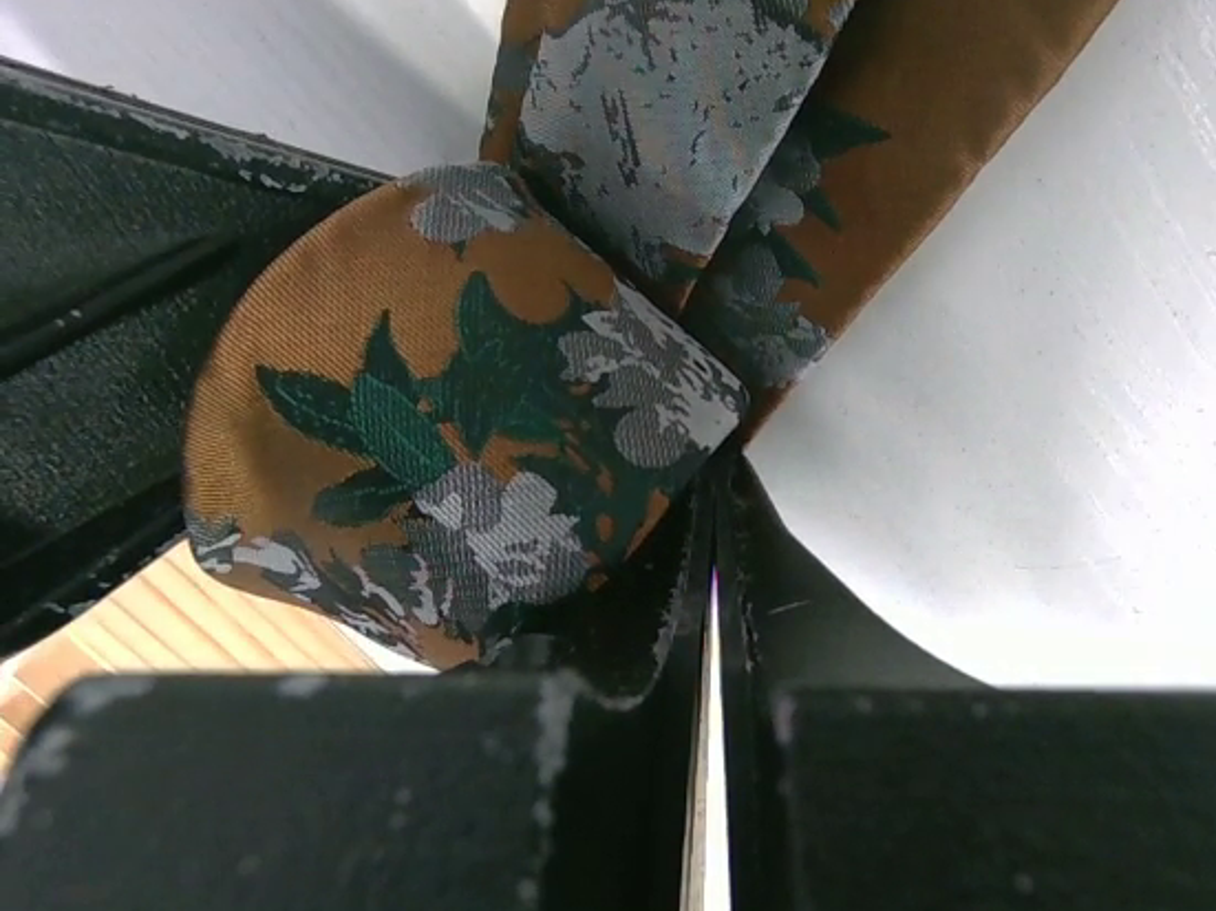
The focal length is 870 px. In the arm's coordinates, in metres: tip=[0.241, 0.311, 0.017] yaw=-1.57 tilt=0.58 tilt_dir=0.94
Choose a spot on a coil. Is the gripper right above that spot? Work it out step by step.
Coil: pixel (422, 442)
Where the gripper would land: (726, 549)
Offset right in the image ≈ -0.008 m
Offset up in the image ≈ 0.048 m
Image right, in the arm's axes = (cos(yaw), sin(yaw)) = (cos(-1.57), sin(-1.57)) = (0.001, -1.000)
Image up, in the arm's axes = (-sin(yaw), cos(yaw)) = (1.000, 0.001)
Move = offset right * image right + offset up * image up = -0.008 * (0.001, -1.000) + 0.048 * (1.000, 0.001) = (0.048, 0.008) m
New position = tip + move = (0.241, 0.311) + (0.048, 0.008) = (0.289, 0.319) m
Distance to move = sqrt(0.048^2 + 0.008^2) = 0.049 m
Lined up (within 0.02 m)? 0.049 >= 0.02, so no
